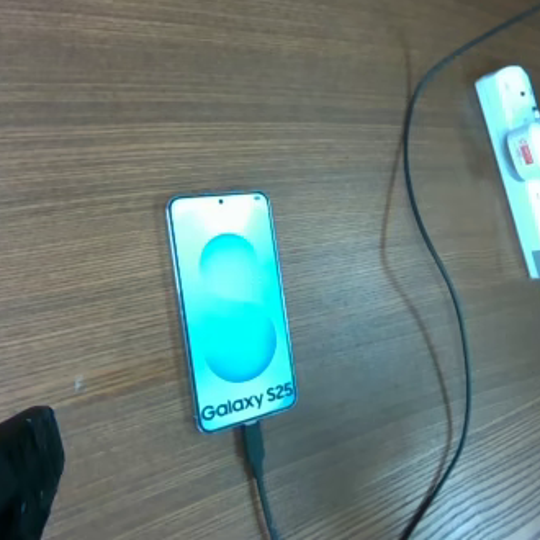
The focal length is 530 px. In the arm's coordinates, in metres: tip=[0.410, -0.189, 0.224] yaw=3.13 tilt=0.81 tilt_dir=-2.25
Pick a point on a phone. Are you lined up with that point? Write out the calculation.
Phone: at (221, 226)
Spot straight below the gripper: (84, 357)
Error right in the image ≈ 0.073 m
Error up in the image ≈ 0.081 m
Image right, in the arm's axes = (cos(yaw), sin(yaw)) = (cos(3.13), sin(3.13)) = (-1.000, 0.012)
Image up, in the arm's axes = (-sin(yaw), cos(yaw)) = (-0.012, -1.000)
Move = error right * image right + error up * image up = 0.073 * (-1.000, 0.012) + 0.081 * (-0.012, -1.000) = (-0.074, -0.080) m
Target = tip + move = (0.410, -0.189) + (-0.074, -0.080) = (0.336, -0.269) m
Distance to move = sqrt((-0.074)^2 + (-0.080)^2) = 0.109 m
Lined up (within 0.02 m)? 0.109 >= 0.02, so no
